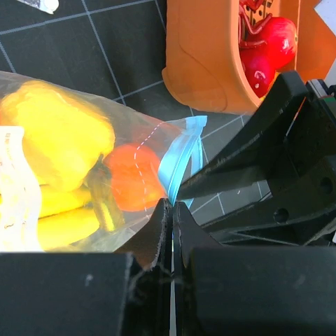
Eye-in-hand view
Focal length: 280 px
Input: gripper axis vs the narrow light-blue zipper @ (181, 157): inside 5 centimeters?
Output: yep
